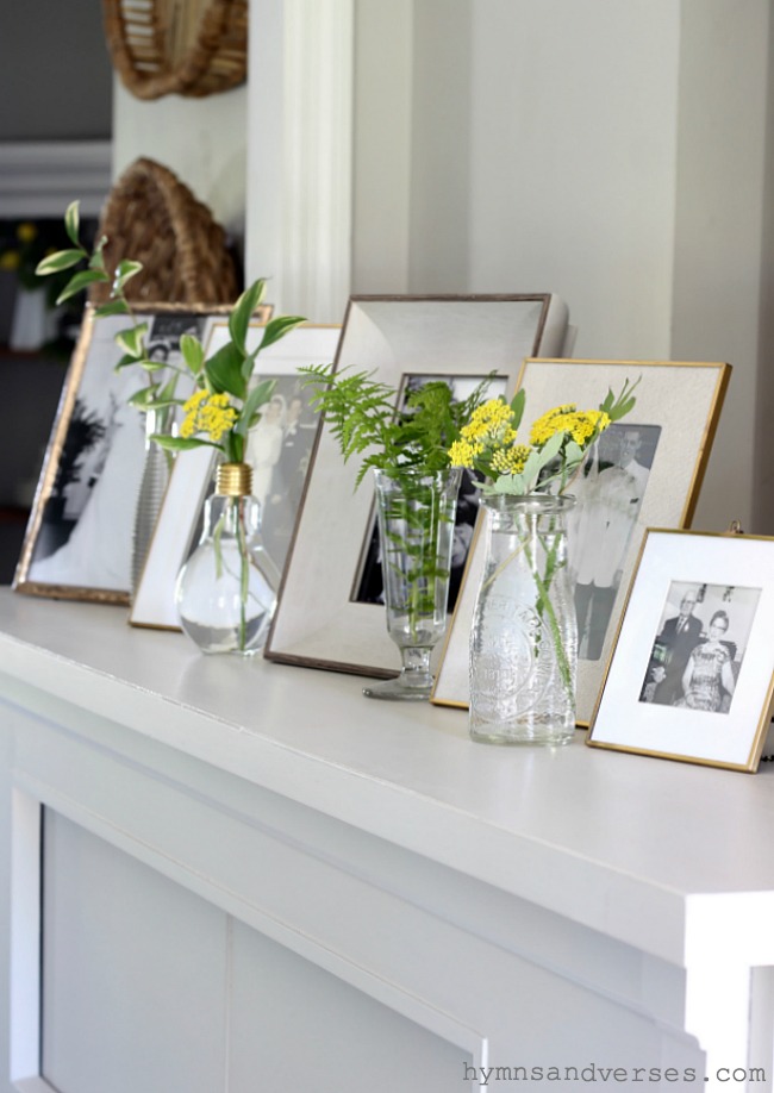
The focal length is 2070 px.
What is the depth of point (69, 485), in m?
1.525
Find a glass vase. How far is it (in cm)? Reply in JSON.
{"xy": [524, 625], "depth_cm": 102.7}
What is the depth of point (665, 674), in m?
1.004
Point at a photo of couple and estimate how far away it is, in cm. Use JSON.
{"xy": [699, 647], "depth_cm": 99.7}
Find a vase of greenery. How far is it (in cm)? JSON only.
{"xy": [206, 420], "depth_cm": 127.2}
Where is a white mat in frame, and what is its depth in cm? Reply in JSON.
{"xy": [332, 482], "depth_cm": 125.9}
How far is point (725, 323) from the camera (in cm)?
120.6
